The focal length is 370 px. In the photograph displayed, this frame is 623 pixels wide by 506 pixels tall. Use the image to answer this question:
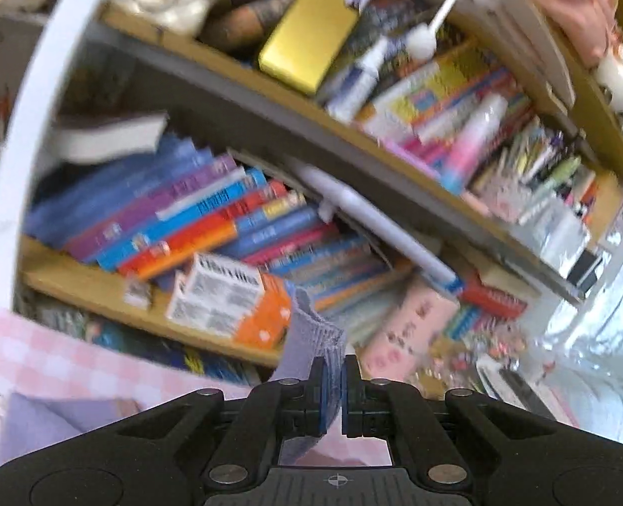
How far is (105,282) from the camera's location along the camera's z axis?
0.409m

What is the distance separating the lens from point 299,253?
489 millimetres

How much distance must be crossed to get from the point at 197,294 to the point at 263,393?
13.46 inches

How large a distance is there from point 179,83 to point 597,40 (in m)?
0.561

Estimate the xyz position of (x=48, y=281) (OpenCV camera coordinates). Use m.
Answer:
(-0.301, 0.028, 0.349)

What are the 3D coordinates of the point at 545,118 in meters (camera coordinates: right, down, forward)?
(0.371, -0.224, 0.490)

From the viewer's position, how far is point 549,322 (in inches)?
26.73

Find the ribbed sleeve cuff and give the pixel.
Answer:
[314,336]

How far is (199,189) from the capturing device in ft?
1.391

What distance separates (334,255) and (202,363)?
22.7 cm

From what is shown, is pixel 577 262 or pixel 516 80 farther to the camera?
pixel 577 262

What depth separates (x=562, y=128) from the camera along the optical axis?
47.0 centimetres

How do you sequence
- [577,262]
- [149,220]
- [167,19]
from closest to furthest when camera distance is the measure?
[167,19], [149,220], [577,262]

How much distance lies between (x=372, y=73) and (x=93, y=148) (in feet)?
1.023

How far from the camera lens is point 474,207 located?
47.6 centimetres

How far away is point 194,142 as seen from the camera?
16.33 inches

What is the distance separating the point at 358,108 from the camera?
1.324 ft

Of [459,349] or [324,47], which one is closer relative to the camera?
[324,47]
